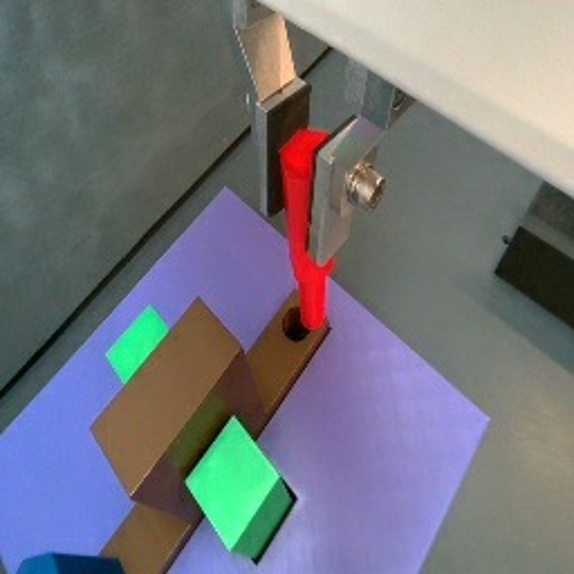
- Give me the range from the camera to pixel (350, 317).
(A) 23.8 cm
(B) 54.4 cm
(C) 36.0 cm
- A
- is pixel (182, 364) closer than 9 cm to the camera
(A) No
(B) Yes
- A
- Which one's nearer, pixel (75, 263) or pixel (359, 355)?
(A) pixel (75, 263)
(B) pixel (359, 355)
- B
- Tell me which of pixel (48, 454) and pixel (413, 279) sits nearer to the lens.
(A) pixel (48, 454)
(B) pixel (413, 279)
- A
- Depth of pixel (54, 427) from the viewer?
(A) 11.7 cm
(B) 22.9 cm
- B
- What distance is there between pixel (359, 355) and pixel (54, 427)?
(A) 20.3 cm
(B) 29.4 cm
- A
